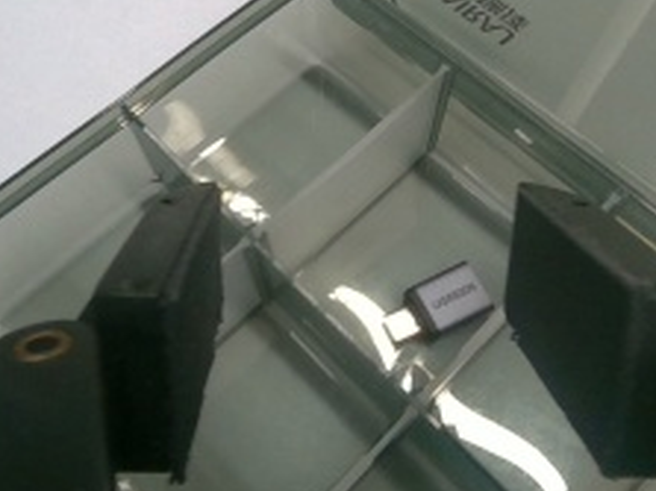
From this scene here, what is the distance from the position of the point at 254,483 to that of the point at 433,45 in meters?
0.115

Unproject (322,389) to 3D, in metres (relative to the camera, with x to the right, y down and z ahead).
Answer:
(-0.002, 0.036, 0.165)

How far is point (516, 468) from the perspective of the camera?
0.517ft

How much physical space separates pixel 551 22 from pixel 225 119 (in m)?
0.109

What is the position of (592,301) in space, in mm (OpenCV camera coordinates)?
(32, 7, 79)

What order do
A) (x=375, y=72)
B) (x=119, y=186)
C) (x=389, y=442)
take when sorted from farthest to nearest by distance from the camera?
(x=375, y=72) → (x=119, y=186) → (x=389, y=442)

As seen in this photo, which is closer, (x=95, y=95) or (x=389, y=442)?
(x=389, y=442)

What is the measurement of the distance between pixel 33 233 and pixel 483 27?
0.139 m

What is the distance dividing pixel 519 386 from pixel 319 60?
114 mm

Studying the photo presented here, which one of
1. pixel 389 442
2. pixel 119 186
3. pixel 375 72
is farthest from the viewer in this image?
pixel 375 72

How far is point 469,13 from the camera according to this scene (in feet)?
0.625

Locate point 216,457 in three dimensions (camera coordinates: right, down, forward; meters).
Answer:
(-0.028, 0.052, 0.160)

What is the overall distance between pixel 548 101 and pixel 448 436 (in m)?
0.112

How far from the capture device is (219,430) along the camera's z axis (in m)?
0.162

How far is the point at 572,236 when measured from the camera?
0.274 feet

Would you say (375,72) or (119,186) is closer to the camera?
(119,186)

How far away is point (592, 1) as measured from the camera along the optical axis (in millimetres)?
209

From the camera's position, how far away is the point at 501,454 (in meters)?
0.159

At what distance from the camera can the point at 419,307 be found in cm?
16.7

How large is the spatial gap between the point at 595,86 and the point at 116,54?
6.08 inches

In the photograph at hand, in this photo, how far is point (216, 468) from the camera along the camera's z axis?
0.522 feet

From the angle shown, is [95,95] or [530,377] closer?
[530,377]

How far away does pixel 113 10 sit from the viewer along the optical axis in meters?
0.214
